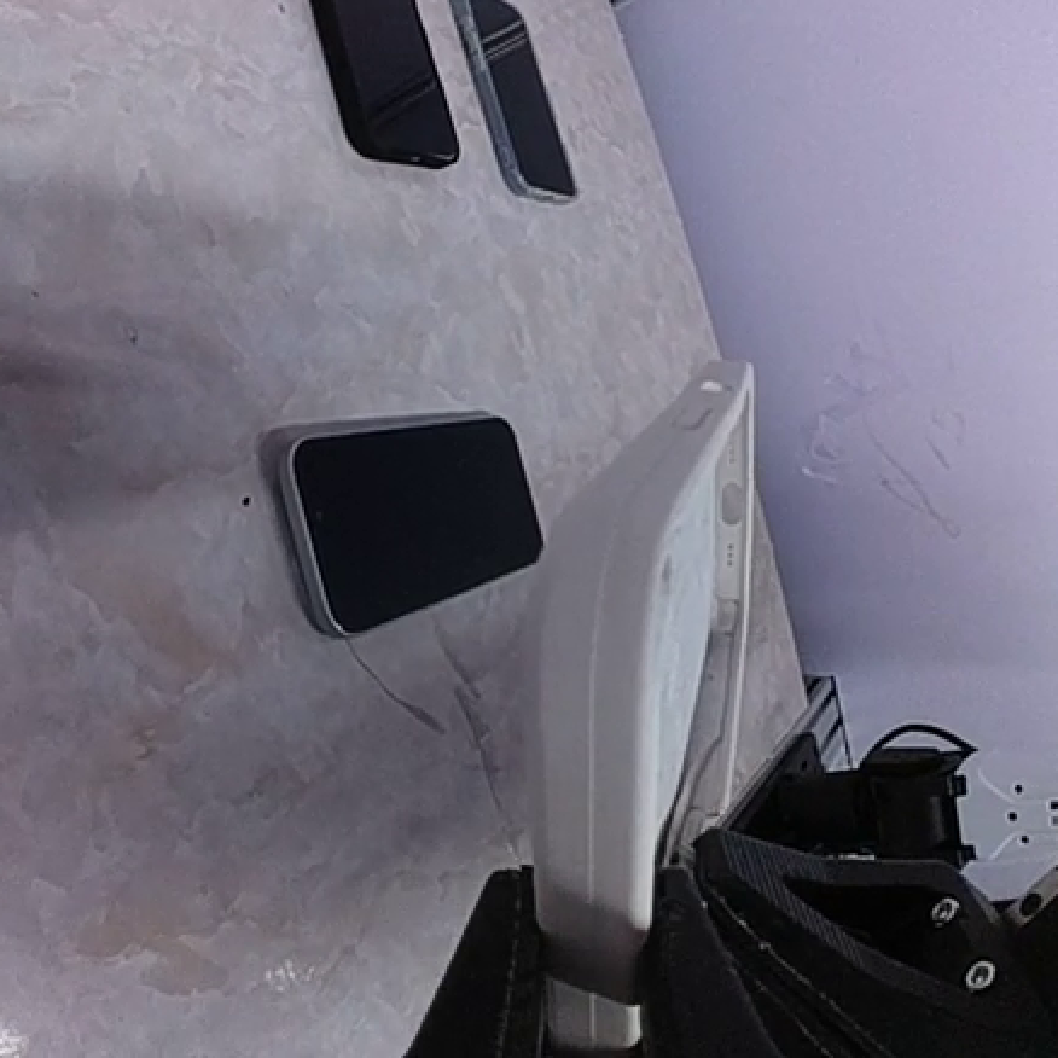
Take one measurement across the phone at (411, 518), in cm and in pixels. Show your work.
Real size: about 7.2 cm
Endpoints: (387, 421), (432, 601)
Apparent size = sqrt((432 - 387)^2 + (601 - 421)^2) = 186 px
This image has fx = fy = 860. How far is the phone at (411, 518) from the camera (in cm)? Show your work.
Distance = focal length * real size / apparent size = 860 * 7.2 / 186 = 33.3 cm
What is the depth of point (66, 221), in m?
0.226
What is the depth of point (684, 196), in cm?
79.8
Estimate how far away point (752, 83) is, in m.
0.754
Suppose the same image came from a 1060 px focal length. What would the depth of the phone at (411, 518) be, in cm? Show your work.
Distance = focal length * real size / apparent size = 1060 * 7.2 / 186 = 41.0 cm
